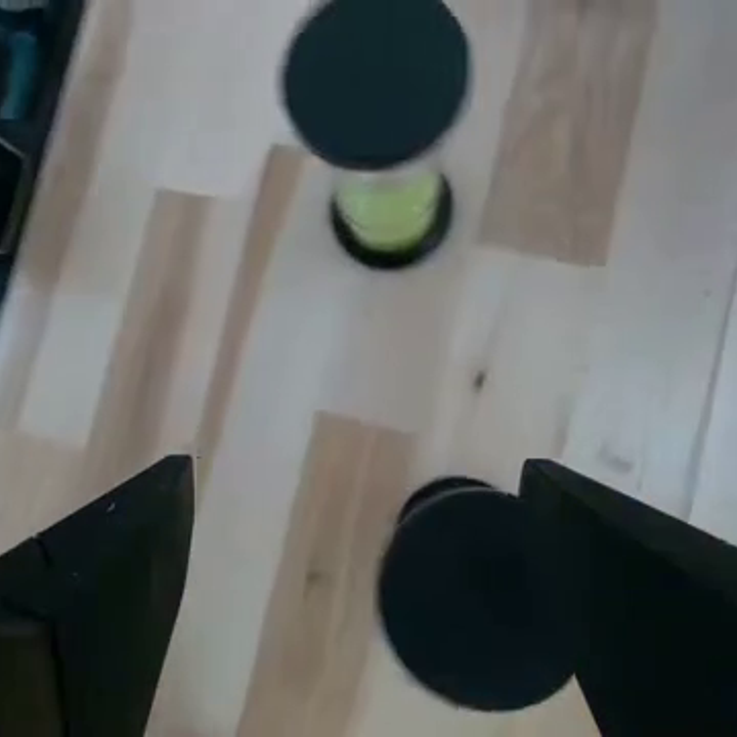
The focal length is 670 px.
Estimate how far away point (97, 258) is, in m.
0.278
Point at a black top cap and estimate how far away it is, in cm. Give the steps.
Location: (373, 80)
Edges: (285, 84), (465, 84)
Size in the image = 465 - 285 = 180 px
Physical size: about 4.3 cm
Depth = focal length * physical size / size in the image = 670 * 4.3 / 180 = 16.0 cm
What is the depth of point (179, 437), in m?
0.262
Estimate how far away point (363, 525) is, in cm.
24.5
